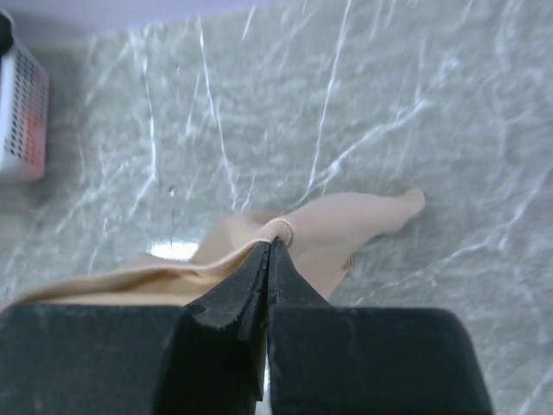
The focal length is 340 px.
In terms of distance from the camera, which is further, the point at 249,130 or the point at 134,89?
the point at 134,89

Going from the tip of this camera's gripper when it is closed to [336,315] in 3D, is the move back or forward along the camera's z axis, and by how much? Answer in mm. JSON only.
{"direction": "back", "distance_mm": 116}

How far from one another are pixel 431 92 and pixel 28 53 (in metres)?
0.590

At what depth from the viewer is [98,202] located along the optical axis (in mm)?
507

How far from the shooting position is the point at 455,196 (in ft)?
1.344

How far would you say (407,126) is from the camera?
0.438 meters

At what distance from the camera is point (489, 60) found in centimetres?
43.4

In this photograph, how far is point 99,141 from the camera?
528 millimetres

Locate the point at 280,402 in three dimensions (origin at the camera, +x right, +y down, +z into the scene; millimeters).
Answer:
(0, 17, 29)

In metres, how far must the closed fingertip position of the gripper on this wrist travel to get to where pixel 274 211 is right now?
0.302

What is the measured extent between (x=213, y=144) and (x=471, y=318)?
39.4 cm

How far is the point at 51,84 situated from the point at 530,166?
0.728 meters

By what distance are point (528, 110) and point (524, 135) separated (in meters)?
0.033

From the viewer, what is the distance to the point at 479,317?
380 millimetres

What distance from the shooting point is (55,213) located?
1.701 feet

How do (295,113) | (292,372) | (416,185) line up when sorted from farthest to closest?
(295,113)
(416,185)
(292,372)

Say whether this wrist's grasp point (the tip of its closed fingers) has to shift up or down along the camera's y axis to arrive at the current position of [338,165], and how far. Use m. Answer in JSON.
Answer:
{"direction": "up", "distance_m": 0.071}

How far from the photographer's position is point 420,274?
401 millimetres

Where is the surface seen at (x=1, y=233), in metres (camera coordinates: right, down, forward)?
(-0.447, 0.045, 0.532)

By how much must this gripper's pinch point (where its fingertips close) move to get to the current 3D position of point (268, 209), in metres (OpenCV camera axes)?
(-0.015, -0.013, 0.304)

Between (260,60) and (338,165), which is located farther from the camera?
(260,60)

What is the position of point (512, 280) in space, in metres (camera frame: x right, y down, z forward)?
(0.260, 0.085, 0.380)

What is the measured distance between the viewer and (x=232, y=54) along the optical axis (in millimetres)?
511

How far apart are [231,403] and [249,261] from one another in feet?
0.182

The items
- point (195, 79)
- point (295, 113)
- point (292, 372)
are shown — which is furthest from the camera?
point (195, 79)

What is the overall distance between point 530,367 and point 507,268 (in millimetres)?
106
